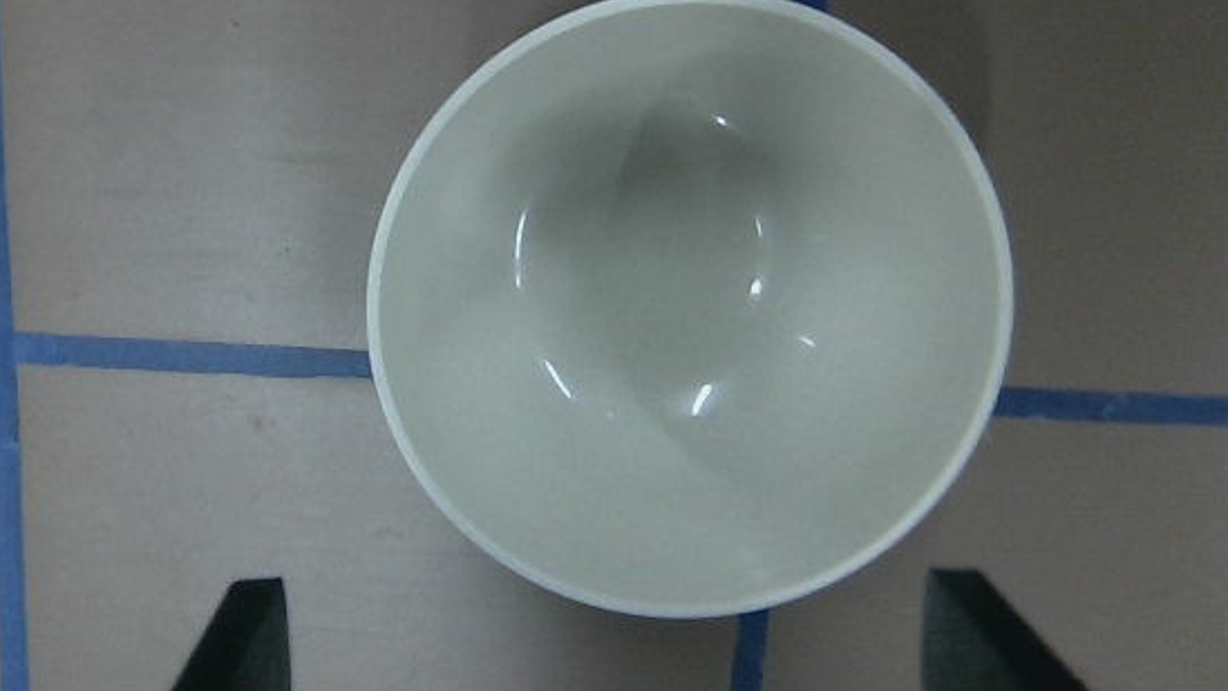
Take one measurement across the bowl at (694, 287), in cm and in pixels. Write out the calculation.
Actual size ≈ 15.5 cm
Edge pixels: (367, 303), (1012, 303)
Size in the image = 1012 - 367 = 645 px
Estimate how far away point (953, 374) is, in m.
0.27
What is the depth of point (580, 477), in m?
0.30
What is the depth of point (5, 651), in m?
0.35
